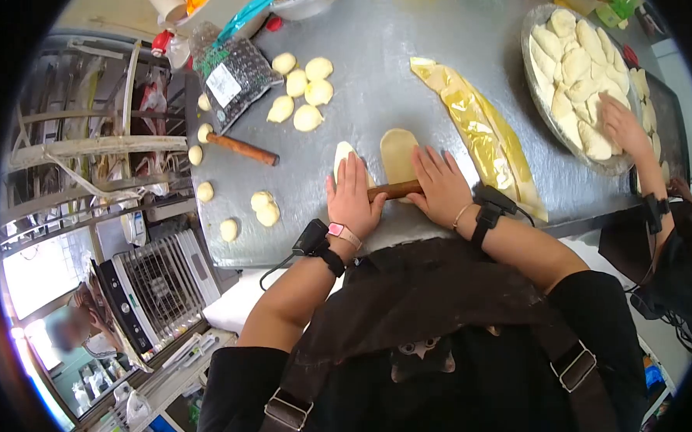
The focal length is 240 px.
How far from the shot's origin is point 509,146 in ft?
1.149

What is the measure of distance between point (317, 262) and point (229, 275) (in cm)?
141.7

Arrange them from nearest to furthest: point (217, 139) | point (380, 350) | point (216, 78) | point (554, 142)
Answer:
1. point (380, 350)
2. point (554, 142)
3. point (216, 78)
4. point (217, 139)

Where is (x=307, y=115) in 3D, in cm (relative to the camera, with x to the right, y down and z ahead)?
(-8.4, -21.3, 47.1)

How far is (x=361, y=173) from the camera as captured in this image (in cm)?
43.9

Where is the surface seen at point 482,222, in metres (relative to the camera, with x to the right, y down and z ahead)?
(0.217, 0.010, 0.336)

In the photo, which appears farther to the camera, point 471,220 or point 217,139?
point 217,139

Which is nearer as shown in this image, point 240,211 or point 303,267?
point 303,267

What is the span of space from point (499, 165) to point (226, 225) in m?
0.658

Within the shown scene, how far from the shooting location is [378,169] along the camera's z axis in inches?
18.19

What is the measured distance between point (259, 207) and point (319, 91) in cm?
29.1

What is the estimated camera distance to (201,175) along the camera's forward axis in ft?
1.994

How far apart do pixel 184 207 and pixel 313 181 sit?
1511 millimetres

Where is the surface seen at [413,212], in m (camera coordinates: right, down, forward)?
(0.137, -0.007, 0.472)

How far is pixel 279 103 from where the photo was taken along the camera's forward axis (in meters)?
0.479

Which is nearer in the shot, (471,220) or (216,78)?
(471,220)

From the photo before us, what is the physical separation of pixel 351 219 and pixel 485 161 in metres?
0.274

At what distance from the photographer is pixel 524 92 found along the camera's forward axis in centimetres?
34.5

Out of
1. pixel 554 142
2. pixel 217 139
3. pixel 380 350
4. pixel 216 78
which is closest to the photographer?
pixel 380 350

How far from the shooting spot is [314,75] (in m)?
0.444

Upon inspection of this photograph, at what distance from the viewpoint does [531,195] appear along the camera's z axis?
359mm

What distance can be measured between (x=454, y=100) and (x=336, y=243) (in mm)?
342

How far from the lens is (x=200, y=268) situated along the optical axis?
131.6cm
